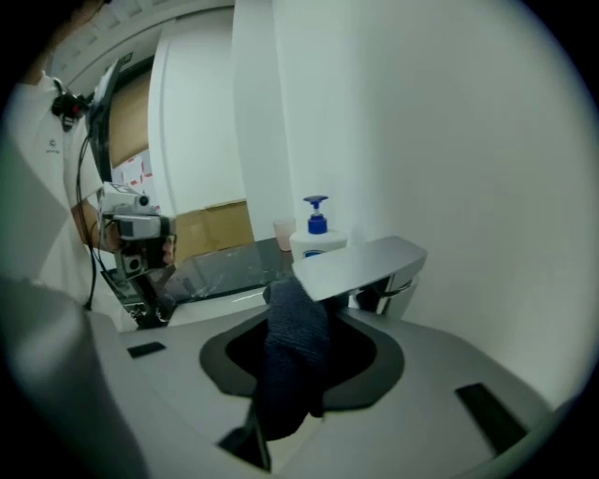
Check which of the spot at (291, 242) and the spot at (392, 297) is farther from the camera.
spot at (291, 242)
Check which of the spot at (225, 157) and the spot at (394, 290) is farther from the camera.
spot at (225, 157)
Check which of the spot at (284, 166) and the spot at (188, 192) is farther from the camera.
spot at (188, 192)
